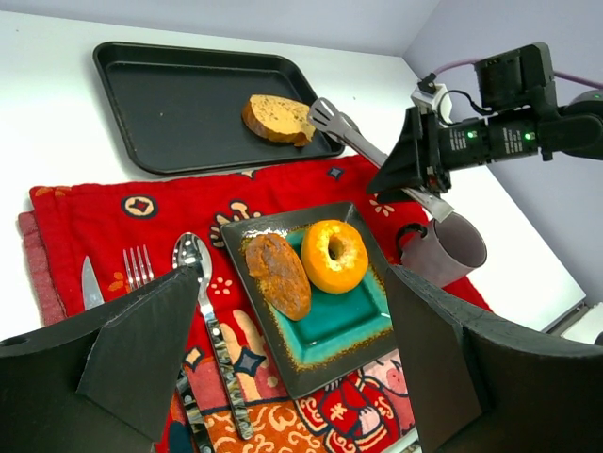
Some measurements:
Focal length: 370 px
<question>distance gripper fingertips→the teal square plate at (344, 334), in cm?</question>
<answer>30.1 centimetres</answer>
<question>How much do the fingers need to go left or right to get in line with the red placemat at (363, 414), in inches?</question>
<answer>Right: 2.7 inches</answer>
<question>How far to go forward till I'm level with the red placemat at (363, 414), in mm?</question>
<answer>13 millimetres</answer>
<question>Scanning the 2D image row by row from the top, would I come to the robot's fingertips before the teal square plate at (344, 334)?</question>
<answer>Yes</answer>
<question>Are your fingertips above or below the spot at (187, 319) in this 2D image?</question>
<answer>Above</answer>
